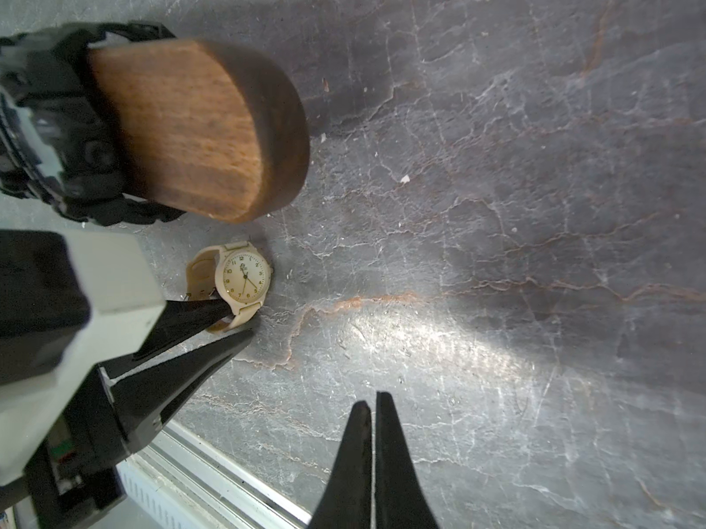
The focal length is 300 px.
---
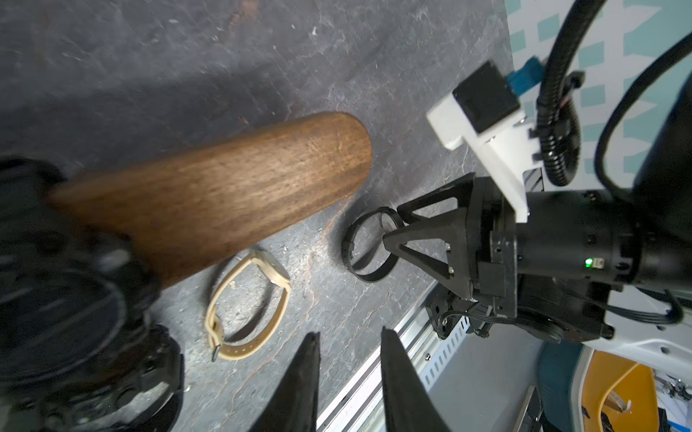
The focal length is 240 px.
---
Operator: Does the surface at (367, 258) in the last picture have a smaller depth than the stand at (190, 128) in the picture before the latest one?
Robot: No.
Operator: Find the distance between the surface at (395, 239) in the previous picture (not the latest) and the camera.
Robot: 0.152 meters.
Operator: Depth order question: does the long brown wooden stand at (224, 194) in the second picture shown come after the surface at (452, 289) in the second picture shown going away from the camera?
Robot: No.
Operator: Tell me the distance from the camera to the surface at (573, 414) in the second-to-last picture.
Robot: 0.125 meters.
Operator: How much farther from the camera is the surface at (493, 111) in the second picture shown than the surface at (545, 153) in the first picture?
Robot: 0.031 meters.
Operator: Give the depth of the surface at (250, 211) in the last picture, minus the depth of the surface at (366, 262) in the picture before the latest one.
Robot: -0.049 meters.
